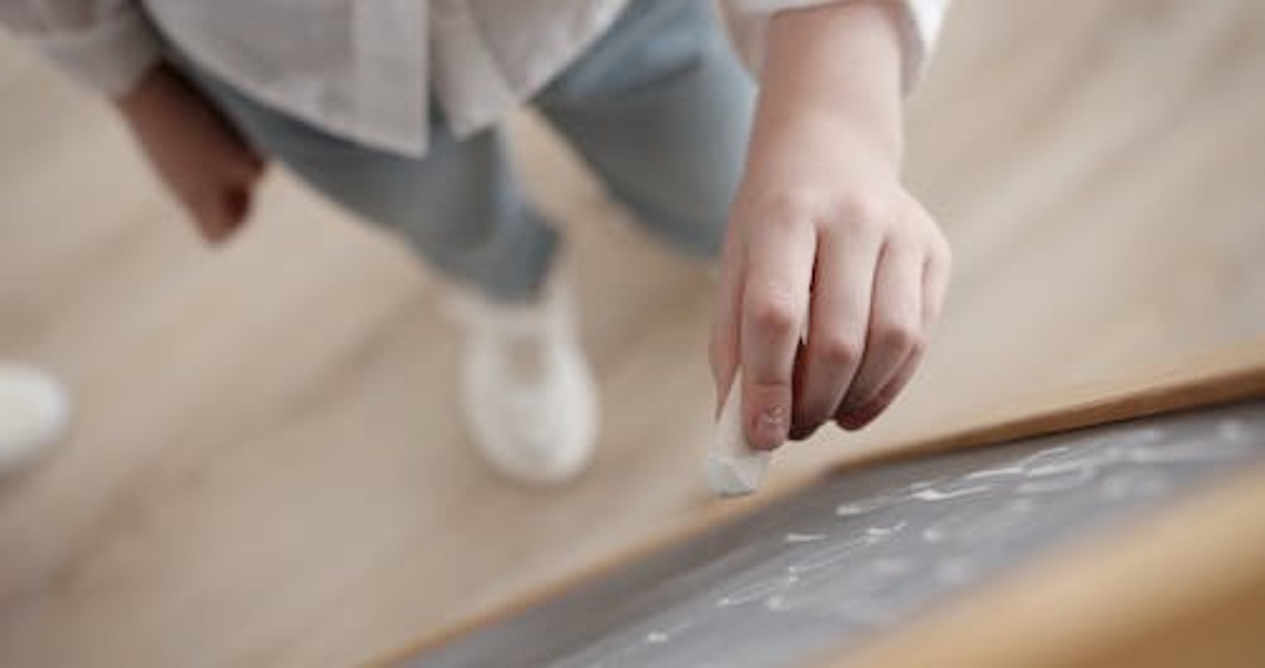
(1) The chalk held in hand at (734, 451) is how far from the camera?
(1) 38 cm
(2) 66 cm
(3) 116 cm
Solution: (2)
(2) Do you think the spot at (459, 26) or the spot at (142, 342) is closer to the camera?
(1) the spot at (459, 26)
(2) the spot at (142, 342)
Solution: (1)
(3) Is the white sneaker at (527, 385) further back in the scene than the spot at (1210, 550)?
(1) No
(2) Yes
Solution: (2)
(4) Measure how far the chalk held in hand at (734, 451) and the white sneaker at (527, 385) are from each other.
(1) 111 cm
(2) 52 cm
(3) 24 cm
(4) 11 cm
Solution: (2)
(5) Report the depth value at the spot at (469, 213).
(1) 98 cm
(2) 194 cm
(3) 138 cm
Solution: (1)
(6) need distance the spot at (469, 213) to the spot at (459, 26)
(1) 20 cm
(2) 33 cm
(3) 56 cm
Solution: (1)
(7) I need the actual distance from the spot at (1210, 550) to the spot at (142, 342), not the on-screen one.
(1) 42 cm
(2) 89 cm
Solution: (2)
